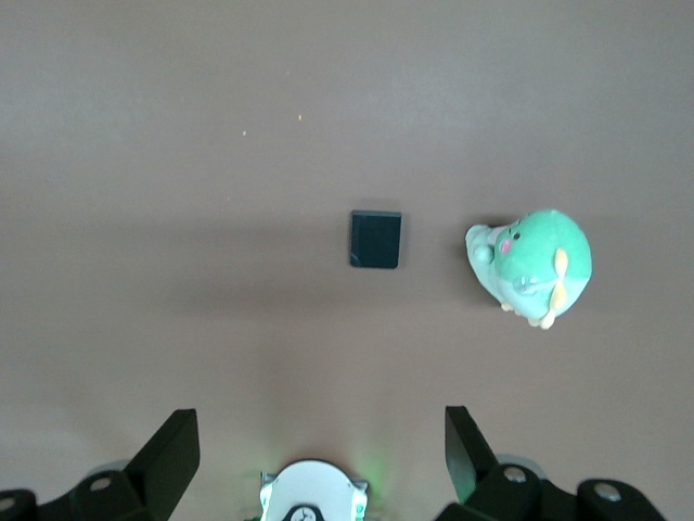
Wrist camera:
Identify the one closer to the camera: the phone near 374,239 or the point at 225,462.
phone near 374,239
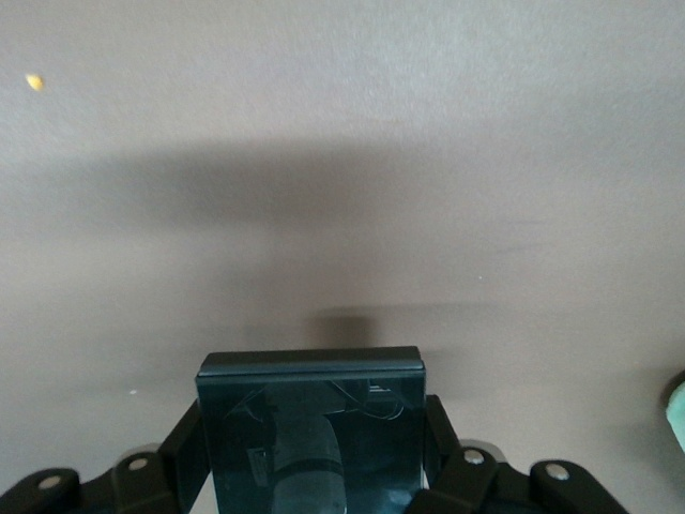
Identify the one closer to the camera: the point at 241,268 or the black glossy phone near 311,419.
black glossy phone near 311,419
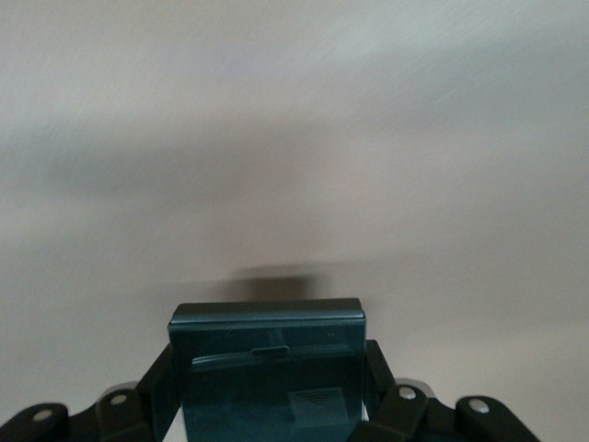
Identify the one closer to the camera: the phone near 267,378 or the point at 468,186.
phone near 267,378
